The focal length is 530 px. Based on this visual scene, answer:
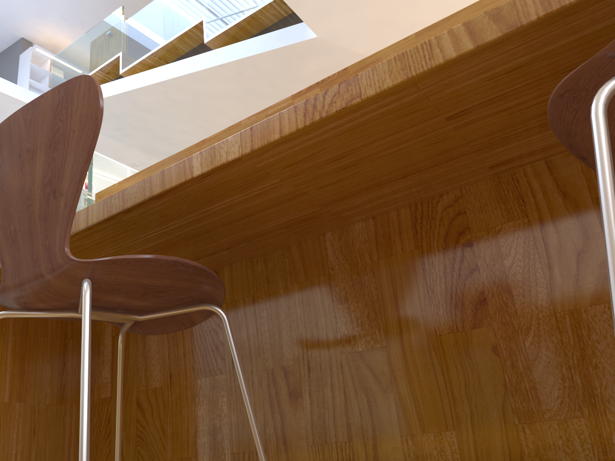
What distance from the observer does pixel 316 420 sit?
1.22 m

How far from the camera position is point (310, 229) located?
4.24ft

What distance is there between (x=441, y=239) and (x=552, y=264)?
229mm

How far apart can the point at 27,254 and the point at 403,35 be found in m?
4.83

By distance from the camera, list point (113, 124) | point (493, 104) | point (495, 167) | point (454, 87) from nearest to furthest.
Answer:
1. point (454, 87)
2. point (493, 104)
3. point (495, 167)
4. point (113, 124)

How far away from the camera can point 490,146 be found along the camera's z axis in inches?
38.8

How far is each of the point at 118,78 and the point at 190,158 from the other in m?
7.13

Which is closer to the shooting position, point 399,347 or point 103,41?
point 399,347

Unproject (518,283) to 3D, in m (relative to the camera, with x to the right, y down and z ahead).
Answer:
(0.41, 0.10, 1.04)

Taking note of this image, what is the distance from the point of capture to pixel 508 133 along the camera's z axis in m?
0.95

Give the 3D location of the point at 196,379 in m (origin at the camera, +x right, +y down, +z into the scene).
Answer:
(-0.30, 0.41, 1.46)

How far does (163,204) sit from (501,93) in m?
0.65

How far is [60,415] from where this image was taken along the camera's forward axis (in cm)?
157

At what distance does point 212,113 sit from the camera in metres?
7.12

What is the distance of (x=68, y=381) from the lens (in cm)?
162

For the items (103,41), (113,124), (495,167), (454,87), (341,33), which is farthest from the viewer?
(113,124)

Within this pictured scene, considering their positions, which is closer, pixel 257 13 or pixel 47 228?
pixel 47 228

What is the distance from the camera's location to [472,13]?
128cm

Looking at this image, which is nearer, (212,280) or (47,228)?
(47,228)

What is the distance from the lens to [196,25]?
6.23 metres

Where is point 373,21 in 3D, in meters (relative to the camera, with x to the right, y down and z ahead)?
(0.61, -1.92, 4.88)

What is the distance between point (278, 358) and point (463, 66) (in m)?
0.84

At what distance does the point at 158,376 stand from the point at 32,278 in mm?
757
